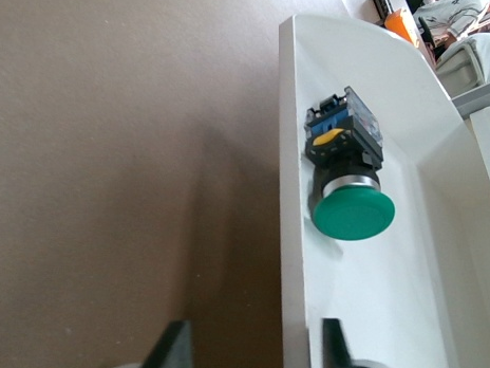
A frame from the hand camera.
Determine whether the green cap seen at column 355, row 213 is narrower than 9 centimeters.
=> Yes.
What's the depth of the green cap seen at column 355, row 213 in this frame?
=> Roughly 196 millimeters.
